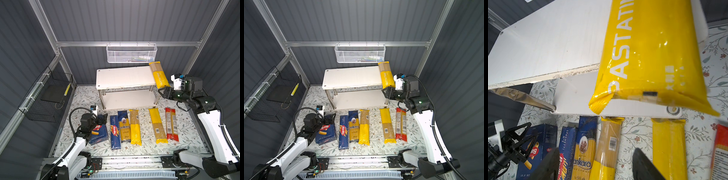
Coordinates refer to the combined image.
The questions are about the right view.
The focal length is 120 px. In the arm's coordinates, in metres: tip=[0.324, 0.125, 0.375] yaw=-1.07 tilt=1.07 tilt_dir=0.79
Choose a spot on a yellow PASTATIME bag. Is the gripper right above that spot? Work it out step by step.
Yellow PASTATIME bag: pixel (651, 42)
Spot straight below the gripper: (604, 155)
Gap right in the picture ~ 0.058 m
Gap up in the picture ~ 0.070 m
Picture right, in the arm's axes = (cos(yaw), sin(yaw)) = (cos(-1.07), sin(-1.07)) = (0.480, -0.877)
Picture up, in the arm's axes = (-sin(yaw), cos(yaw)) = (0.877, 0.480)
Move = gap right * picture right + gap up * picture up = 0.058 * (0.480, -0.877) + 0.070 * (0.877, 0.480) = (0.089, -0.017) m
New position = tip + move = (0.324, 0.125) + (0.089, -0.017) = (0.413, 0.108) m
Length of the move = sqrt(0.089**2 + (-0.017)**2) = 0.091 m
Lined up (within 0.02 m)? 0.091 >= 0.02, so no
